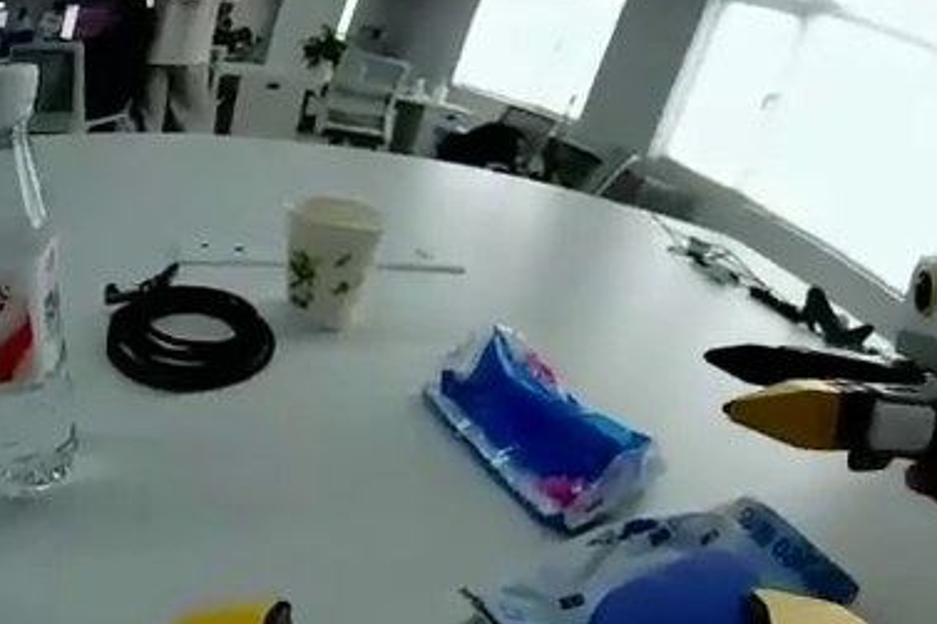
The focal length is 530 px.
Hey, how wide's the blue tissue pack at 575,466?
(a) 6.3cm
(b) 2.2cm
(c) 3.1cm
(d) 4.4cm

a

Measure longest side of the blue tissue pack at 575,466.
(a) 21.8cm
(b) 14.2cm
(c) 9.3cm

b

